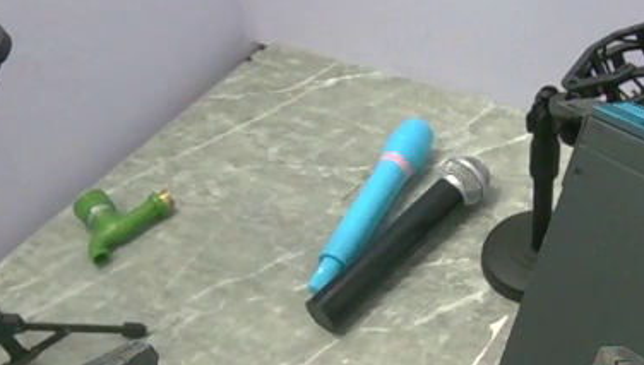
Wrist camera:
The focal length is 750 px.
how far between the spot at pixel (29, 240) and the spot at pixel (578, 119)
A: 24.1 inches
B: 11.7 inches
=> A
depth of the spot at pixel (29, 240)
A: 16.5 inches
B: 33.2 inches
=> B
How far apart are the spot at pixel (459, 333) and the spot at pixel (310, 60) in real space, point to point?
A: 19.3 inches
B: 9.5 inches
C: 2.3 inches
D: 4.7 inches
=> A
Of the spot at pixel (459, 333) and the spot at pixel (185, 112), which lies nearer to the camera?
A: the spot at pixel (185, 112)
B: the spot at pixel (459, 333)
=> B
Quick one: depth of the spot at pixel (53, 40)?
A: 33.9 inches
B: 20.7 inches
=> A
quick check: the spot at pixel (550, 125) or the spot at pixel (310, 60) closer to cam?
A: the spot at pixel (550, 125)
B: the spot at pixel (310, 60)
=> A
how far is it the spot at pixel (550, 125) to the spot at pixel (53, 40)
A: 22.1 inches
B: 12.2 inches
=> A
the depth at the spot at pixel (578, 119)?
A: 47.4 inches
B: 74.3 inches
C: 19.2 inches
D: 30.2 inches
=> C
